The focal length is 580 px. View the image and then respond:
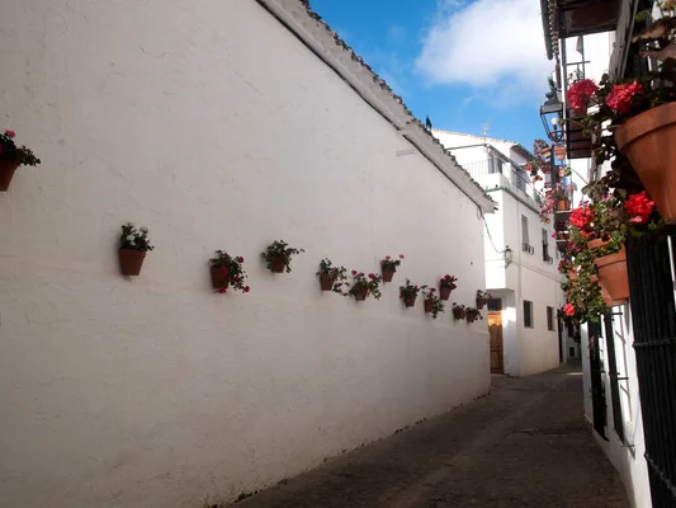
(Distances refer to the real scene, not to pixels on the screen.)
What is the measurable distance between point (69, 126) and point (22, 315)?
4.44 feet

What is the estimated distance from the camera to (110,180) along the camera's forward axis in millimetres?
4340

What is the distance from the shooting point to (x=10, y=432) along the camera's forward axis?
3.46 meters

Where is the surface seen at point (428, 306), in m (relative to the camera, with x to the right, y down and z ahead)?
(1.68, 0.98, 10.88)

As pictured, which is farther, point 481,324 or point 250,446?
point 481,324

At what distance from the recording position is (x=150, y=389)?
4566 millimetres

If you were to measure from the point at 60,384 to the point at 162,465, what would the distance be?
1.26 metres

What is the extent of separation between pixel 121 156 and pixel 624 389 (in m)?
5.05

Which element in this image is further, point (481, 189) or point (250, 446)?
point (481, 189)

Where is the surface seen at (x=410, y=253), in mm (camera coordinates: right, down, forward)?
(1304, -12, 10492)

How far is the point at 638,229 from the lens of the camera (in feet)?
6.37

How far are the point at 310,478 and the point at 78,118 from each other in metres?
4.43

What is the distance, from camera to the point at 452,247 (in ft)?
42.4

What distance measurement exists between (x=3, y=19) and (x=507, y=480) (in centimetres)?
634

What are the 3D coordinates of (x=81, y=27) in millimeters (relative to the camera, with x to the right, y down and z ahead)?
(-1857, -1641, 4173)

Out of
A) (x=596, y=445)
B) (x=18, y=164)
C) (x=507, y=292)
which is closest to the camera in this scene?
(x=18, y=164)

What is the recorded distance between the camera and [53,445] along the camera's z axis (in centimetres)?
373

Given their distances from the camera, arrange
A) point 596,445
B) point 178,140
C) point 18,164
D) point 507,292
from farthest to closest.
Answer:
point 507,292
point 596,445
point 178,140
point 18,164

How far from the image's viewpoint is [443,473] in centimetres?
684

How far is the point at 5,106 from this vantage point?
358cm

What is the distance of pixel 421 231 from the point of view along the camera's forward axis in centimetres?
1118

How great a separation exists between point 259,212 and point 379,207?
3.60 metres

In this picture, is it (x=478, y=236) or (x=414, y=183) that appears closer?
(x=414, y=183)
